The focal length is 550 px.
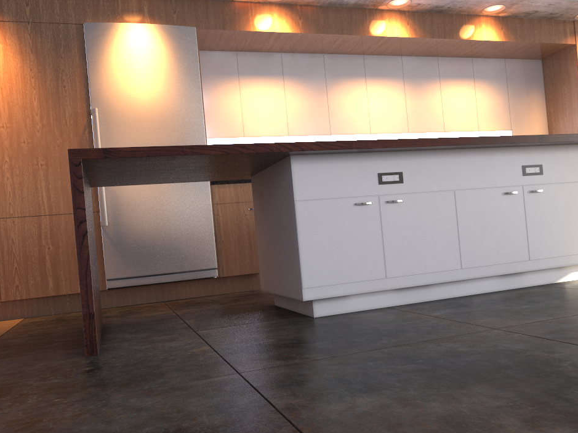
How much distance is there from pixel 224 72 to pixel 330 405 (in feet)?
15.5

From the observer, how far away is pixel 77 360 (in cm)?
244

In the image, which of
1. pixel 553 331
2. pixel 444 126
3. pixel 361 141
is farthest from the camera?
pixel 444 126

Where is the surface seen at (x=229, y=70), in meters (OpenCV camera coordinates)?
(-0.61, -1.51, 5.68)

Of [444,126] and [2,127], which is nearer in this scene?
[2,127]

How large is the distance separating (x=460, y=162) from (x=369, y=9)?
2893 mm

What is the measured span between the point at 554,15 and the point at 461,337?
17.9ft

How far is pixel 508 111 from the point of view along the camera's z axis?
22.1 ft

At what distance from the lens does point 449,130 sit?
21.2ft

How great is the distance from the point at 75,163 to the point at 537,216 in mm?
2767

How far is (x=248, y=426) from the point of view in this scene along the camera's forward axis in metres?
1.35

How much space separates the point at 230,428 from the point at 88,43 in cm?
421

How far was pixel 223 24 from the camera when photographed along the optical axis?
513cm

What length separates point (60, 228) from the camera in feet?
15.0

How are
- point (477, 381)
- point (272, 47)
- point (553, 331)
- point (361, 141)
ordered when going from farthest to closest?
point (272, 47)
point (361, 141)
point (553, 331)
point (477, 381)

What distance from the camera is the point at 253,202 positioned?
12.6ft

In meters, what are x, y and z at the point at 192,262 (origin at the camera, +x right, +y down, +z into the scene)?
(-0.85, 0.41, 4.83)

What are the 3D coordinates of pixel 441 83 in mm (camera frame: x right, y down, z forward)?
(1807, -1569, 6462)

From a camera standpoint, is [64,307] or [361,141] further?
[64,307]

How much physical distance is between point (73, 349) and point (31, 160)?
2.38m

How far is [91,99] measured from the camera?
4.69 metres

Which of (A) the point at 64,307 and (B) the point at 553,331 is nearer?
(B) the point at 553,331

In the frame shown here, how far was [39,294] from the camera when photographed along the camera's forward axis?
4.50 m
